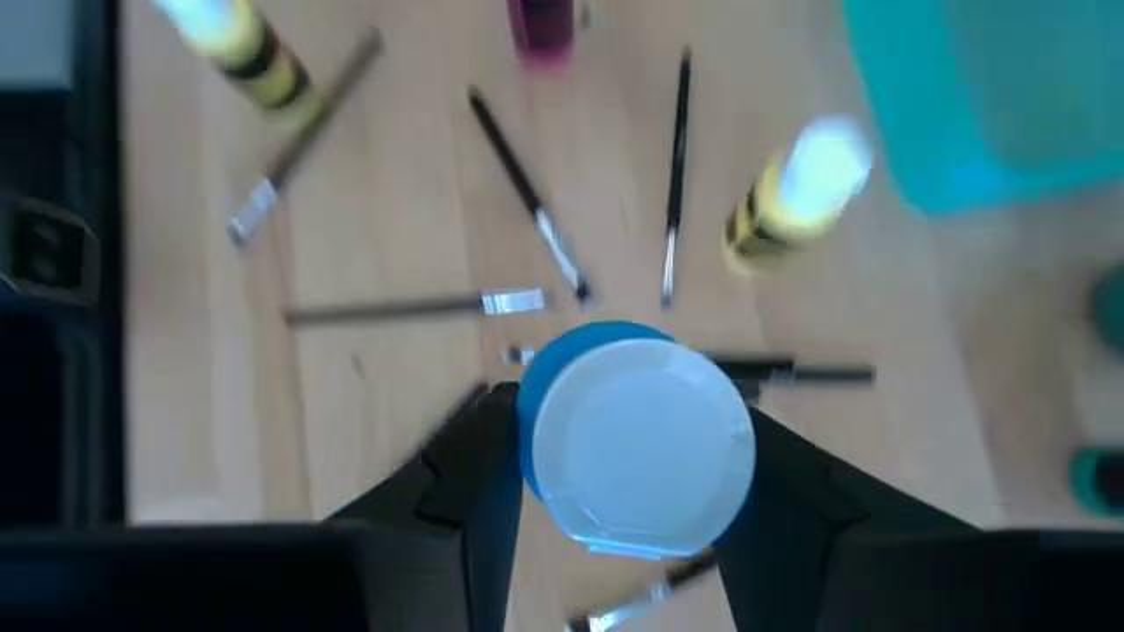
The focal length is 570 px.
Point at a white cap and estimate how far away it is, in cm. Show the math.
Location: (826, 172)
Endpoints: (797, 141), (852, 196)
Apparent span = √((852 − 797)² + (196 − 141)²) = 78 px
Actual span ≈ 2.7 cm
Distance from the camera = focal length × actual span / apparent span = 570 × 2.7 / 78 = 19.7 cm
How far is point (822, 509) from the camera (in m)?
0.06
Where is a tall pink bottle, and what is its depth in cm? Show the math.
Location: (555, 37)
Endpoints: (513, 33), (573, 33)
Apparent span = 573 − 513 = 60 px
Actual span ≈ 3.1 cm
Distance from the camera = focal length × actual span / apparent span = 570 × 3.1 / 60 = 29.4 cm
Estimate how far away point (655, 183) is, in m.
0.30
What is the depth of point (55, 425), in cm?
29.2
